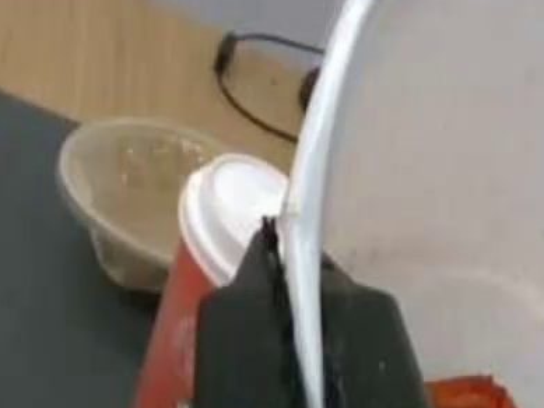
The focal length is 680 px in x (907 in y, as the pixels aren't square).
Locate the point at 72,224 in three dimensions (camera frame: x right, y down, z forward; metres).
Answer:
(-0.186, 0.014, 0.617)

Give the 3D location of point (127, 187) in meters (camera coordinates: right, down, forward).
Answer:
(-0.133, -0.010, 0.613)

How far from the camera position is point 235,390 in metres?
0.10

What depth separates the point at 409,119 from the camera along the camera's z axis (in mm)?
197

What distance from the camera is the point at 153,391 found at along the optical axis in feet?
1.40

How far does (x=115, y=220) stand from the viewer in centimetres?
58.5

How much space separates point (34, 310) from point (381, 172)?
415mm

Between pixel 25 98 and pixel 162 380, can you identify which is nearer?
pixel 162 380

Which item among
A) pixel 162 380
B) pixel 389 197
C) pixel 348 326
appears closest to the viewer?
pixel 348 326

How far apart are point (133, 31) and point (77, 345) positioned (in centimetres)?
41.9

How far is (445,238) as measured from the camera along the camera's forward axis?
0.710 feet

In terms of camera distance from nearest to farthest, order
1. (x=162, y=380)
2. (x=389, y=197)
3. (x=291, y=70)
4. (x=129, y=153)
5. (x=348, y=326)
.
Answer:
(x=348, y=326) < (x=389, y=197) < (x=162, y=380) < (x=129, y=153) < (x=291, y=70)

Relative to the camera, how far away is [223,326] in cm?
11.3

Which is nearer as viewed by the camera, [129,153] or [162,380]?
[162,380]

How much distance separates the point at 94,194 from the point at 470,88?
1.394 ft

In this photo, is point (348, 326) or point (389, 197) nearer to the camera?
point (348, 326)

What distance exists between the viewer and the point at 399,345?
0.11m

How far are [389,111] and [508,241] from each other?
5.9 centimetres

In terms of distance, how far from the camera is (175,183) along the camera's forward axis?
646 millimetres

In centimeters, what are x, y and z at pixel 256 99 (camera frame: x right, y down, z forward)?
(-2.3, -10.3, 92.2)

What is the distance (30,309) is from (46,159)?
0.499 feet

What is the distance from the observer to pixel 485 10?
19.3cm

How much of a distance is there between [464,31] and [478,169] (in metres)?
0.04
